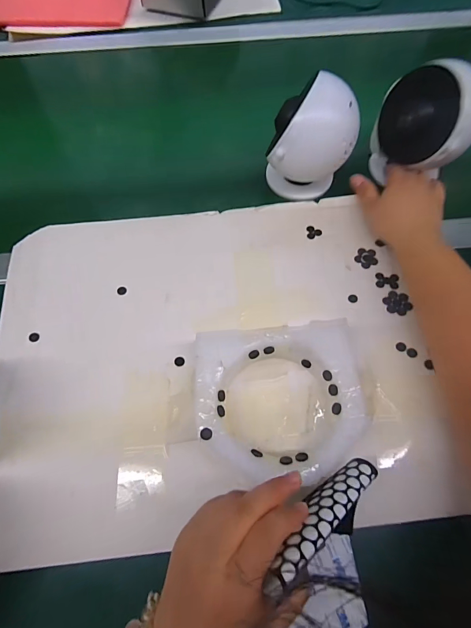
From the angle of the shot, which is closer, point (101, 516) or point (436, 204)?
point (101, 516)

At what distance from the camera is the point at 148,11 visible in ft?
2.07

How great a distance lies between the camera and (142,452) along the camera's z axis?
0.32 meters

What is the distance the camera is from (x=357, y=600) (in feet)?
0.87

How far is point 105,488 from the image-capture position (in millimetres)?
306

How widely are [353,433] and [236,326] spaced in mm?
154

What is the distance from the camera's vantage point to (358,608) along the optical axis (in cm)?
26.1

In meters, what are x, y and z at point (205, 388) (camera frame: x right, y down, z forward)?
(-0.027, 0.066, 0.304)

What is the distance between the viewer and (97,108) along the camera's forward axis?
1.06 m

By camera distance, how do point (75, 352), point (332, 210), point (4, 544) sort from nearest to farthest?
1. point (4, 544)
2. point (75, 352)
3. point (332, 210)

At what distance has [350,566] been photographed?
0.904 feet

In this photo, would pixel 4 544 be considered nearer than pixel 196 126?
Yes

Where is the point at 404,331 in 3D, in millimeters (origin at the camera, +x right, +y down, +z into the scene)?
(179, 19, 364)

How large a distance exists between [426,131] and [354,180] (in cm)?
8.5

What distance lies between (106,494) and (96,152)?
3.789ft

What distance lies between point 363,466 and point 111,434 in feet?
0.74

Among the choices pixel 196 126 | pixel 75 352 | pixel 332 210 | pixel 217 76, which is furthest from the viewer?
pixel 196 126

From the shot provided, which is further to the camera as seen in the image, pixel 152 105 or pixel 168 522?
pixel 152 105

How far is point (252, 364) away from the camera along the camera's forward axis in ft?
1.15

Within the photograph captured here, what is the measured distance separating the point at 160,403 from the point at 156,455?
0.05m

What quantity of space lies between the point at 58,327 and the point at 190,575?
0.27 metres

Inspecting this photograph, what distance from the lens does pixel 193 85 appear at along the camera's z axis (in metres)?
1.01

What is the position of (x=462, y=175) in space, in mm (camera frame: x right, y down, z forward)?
(1008, -618, 1535)
